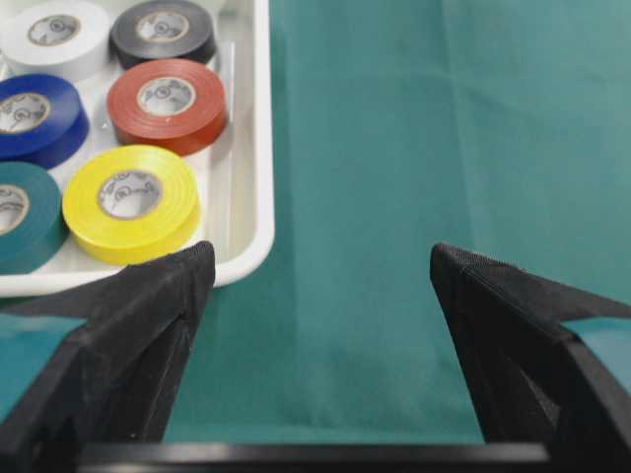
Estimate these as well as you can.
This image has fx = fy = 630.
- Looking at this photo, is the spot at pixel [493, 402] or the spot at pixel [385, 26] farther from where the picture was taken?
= spot at pixel [385, 26]
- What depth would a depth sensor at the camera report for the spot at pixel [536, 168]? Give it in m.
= 0.40
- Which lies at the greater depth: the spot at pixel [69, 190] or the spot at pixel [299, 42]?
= spot at pixel [299, 42]
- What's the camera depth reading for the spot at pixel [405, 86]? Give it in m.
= 0.44
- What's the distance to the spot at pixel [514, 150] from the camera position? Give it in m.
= 0.40
